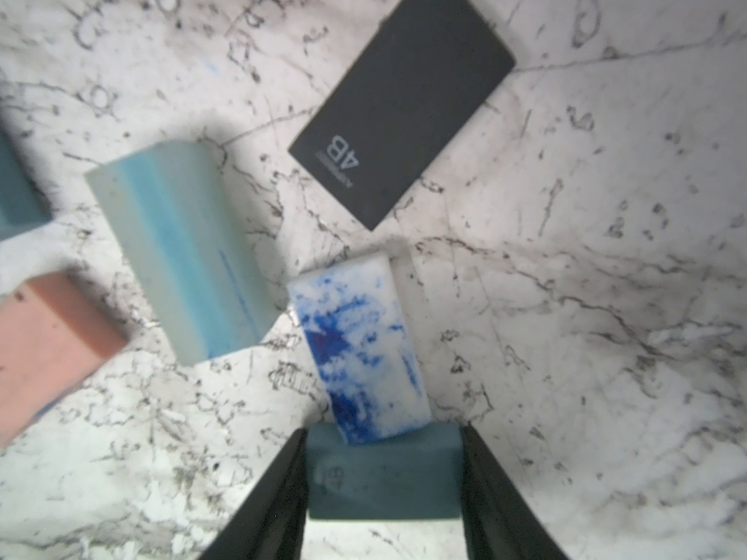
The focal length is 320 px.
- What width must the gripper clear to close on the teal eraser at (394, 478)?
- 1.9cm
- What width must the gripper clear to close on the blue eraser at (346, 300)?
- 2.4cm
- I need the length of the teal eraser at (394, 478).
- 4.0cm
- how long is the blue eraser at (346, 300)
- 4.5cm
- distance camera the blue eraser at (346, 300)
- 7.6cm
